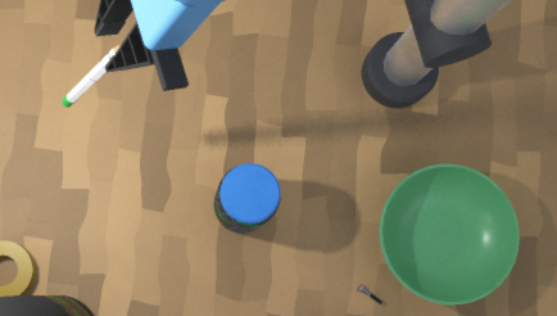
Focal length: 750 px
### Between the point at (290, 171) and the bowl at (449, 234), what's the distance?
approx. 18.7cm

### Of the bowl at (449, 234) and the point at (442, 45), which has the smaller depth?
the point at (442, 45)

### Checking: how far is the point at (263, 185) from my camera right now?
approx. 72.5cm

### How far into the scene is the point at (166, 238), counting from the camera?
approx. 80.8cm

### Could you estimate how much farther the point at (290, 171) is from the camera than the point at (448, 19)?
approx. 17.8cm

